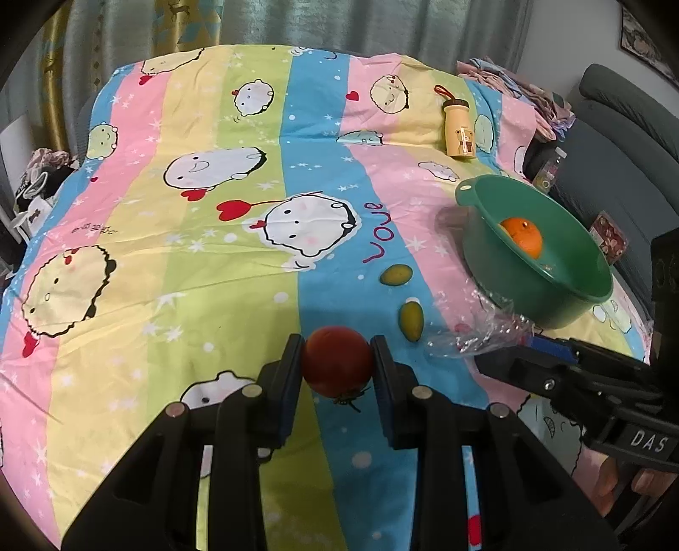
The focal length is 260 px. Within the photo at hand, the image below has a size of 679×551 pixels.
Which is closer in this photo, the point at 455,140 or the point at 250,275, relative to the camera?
the point at 250,275

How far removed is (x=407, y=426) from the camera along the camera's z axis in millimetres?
69

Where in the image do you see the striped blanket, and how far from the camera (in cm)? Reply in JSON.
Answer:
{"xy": [212, 297], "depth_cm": 19.3}

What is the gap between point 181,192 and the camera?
284 mm

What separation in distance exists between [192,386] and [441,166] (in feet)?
1.637

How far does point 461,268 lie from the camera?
25.6 cm

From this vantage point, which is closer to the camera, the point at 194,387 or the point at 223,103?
the point at 194,387

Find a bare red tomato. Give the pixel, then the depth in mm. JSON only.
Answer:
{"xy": [338, 360], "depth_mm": 103}

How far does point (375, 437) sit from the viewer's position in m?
0.139

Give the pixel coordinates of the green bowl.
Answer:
[480,199]

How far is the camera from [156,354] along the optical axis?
0.151 meters

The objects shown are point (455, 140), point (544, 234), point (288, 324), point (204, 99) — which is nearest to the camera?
point (288, 324)

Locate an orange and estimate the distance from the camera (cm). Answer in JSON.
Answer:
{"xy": [521, 231], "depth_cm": 24.3}

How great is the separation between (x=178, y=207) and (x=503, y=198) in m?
0.411

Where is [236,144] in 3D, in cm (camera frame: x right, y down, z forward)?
(-19.6, -25.0, 41.5)

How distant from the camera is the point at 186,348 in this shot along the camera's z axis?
160 mm

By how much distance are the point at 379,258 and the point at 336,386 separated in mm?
164

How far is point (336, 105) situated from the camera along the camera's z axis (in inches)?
16.98

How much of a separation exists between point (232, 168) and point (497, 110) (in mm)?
688

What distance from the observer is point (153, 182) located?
295 mm

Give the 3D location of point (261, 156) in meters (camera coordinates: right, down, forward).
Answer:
(-0.127, -0.192, 0.370)
